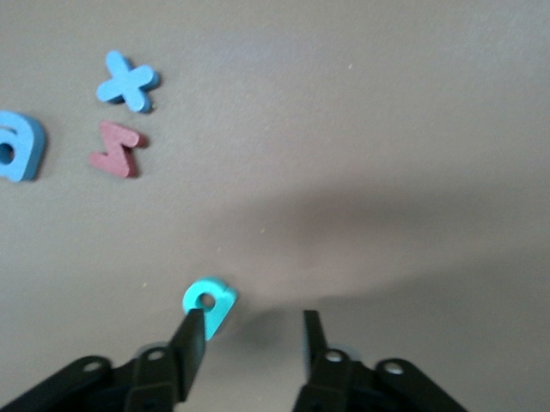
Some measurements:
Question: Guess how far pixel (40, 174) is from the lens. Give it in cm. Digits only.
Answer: 17.8

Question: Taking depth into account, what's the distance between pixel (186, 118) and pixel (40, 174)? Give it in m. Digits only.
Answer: 0.086

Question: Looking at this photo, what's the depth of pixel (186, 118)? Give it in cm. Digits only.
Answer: 17.0

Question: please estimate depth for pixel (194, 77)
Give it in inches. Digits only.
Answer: 6.6

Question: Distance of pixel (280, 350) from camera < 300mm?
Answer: Yes.

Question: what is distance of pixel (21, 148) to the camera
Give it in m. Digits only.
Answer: 0.168

